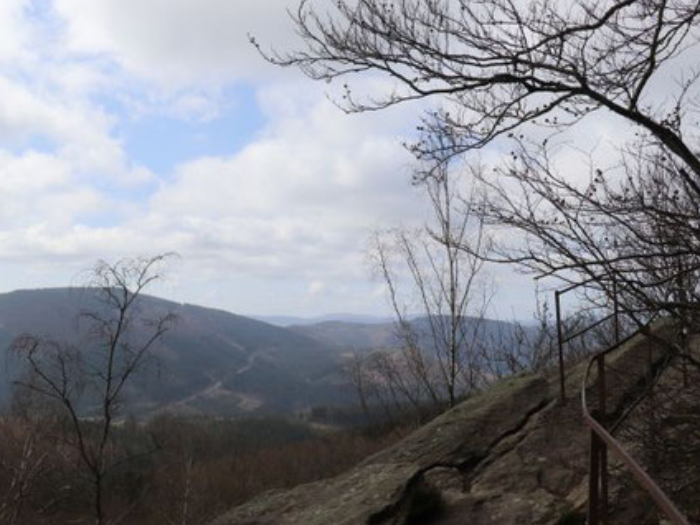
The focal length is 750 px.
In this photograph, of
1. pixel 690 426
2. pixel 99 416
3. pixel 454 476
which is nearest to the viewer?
pixel 690 426

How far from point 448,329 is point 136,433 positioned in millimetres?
64521

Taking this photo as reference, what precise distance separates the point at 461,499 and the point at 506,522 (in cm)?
102

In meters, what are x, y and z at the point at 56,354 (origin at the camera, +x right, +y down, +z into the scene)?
(-7.25, 2.27, 18.04)

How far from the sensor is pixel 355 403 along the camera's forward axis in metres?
33.6

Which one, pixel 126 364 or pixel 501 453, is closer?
pixel 501 453

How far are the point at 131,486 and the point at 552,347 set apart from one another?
6235cm

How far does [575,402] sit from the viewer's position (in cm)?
960

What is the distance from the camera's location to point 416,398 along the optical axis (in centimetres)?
2258

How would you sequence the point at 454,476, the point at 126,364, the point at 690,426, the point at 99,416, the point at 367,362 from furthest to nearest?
1. the point at 367,362
2. the point at 99,416
3. the point at 126,364
4. the point at 454,476
5. the point at 690,426

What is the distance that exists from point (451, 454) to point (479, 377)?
36.7 ft

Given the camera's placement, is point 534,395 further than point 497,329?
No

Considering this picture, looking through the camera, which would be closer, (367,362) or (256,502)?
(256,502)

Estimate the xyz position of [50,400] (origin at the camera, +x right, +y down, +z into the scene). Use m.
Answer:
(-8.22, 3.79, 20.02)

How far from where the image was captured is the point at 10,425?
94.7 feet

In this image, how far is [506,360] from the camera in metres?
18.7

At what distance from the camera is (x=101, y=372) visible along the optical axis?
18.9m

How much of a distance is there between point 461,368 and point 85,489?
12126mm

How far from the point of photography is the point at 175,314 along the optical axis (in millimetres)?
19934

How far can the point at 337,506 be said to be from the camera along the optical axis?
8.31 metres

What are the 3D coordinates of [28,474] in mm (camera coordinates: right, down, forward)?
(-11217, 7420, 25508)

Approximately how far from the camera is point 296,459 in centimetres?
7024

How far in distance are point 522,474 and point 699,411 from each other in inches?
88.8
